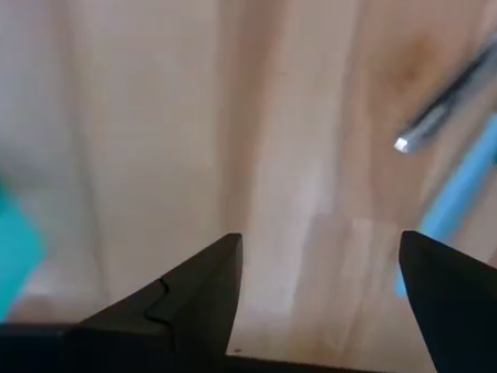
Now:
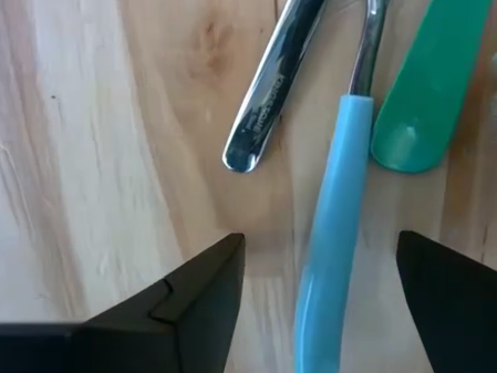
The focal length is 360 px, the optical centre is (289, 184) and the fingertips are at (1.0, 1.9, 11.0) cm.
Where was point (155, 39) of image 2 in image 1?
[374, 43]
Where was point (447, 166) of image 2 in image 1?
out of view
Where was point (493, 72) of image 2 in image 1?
out of view
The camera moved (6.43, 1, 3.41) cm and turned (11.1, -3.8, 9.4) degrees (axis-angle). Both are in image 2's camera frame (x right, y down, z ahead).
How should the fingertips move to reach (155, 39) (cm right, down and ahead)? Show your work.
Match in image 1: (374, 43)
Lens distortion: small
Without the rotation = (374, 43) rotated by (-11.1, 3.8, -9.4) degrees = (376, 104)
Parallax in x = 376 − 155 = 221 px
Pixels from centre = 376 − 289 = 87 px
Depth = (focal length × move right − pixels from centre × move ahead) / parallax = (360 × 6.43 − 87 × 3.41) / 221 = (2314.8 − 296.67) / 221 = 2018.13 / 221 = 9.1 cm
Right of the camera = (x − centre x) × depth / focal length = (155 − 289) × 9.1 / 360 = -3.4 cm
Down from the camera = (y − centre y) × depth / focal length = (39 − 184) × 9.1 / 360 = -3.7 cm
From the fingertips = (right, down, depth) − fingertips = (-3.4, -3.7, 9.1) − (1.0, 1.9, 11.0) = (-4.4, -5.6, -1.9) cm
If I closed now, would that point be between the fingertips? no
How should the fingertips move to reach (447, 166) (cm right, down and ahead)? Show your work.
Match in image 1: out of view, so can't triangulate
Estimated depth ≈ 9.9 cm
Right of the camera = (x − centre x) × depth / focal length = (447 − 289) × 9.9 / 360 = 4.3 cm
Down from the camera = (y − centre y) × depth / focal length = (166 − 184) × 9.9 / 360 = -0.5 cm
From the fingertips = (right, down, depth) − fingertips = (4.3, -0.5, 9.9) − (1.0, 1.9, 11.0) = (3.3, -2.4, -1.1) cm
If I closed now, would that point be between the fingertips? no
